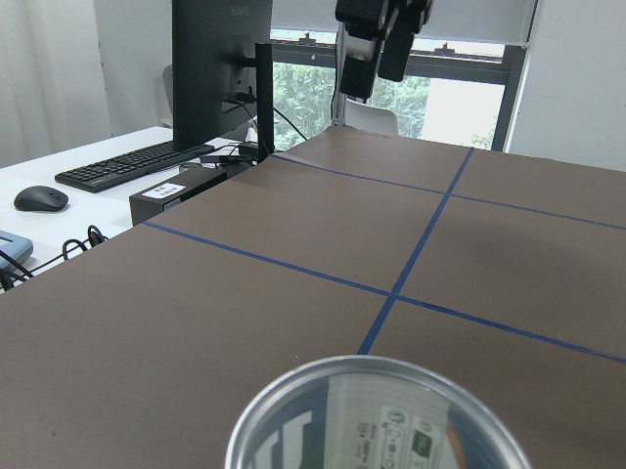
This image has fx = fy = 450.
Prompt: What is the distance between the spot at pixel x=6, y=126 and the spot at pixel x=60, y=406, measured point to point? Measure in m. Digits only.
Response: 2.362

Prompt: Which is more close to camera, the spot at pixel x=6, y=126 or the spot at pixel x=60, y=406?
Response: spot at pixel x=60, y=406

Prompt: Under 1m from the camera, the spot at pixel x=322, y=282? Answer yes or no.
Response: Yes.

Prompt: Distance of the spot at pixel x=161, y=225 from the lens? Measure in m. Digits only.
Response: 0.693

Prompt: Please report the distance between the lens and the spot at pixel x=539, y=445. Measure in m. Digits only.
Response: 0.374

Prompt: Please tell me the depth of the spot at pixel x=107, y=255 as seen from the camera. Measure in m. Digits only.
Response: 0.605

